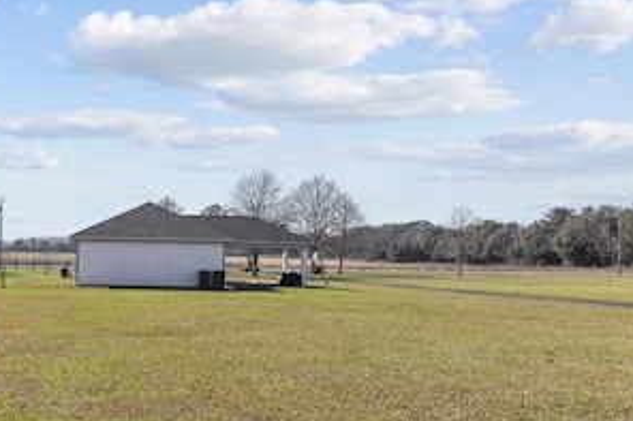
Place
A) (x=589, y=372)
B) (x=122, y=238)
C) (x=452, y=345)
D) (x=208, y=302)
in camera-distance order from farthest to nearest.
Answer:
1. (x=122, y=238)
2. (x=208, y=302)
3. (x=452, y=345)
4. (x=589, y=372)

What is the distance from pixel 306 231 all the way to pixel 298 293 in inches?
1565

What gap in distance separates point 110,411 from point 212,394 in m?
1.43

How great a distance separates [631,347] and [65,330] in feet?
33.5

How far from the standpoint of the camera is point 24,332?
1327 cm

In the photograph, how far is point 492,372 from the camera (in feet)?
35.0

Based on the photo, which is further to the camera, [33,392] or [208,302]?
[208,302]

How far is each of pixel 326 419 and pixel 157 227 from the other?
93.7 feet

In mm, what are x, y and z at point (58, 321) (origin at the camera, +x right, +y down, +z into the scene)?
(-5483, 2371, 15570)

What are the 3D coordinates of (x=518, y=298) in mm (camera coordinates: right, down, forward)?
(7626, 3487, 31393)

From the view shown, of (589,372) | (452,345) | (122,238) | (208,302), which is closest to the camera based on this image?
(589,372)

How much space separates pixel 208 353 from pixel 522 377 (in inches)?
172

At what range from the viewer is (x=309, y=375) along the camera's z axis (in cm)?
978

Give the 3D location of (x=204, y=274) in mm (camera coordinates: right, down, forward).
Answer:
(-5000, 2862, 33532)

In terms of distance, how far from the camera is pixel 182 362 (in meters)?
10.4

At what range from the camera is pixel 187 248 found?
34338 mm

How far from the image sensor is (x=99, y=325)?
49.4 feet

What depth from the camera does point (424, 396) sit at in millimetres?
8672

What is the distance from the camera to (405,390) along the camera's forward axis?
29.5 ft

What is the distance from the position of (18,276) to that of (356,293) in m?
23.7

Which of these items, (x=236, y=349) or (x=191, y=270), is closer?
(x=236, y=349)

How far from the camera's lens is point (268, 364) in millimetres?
10596
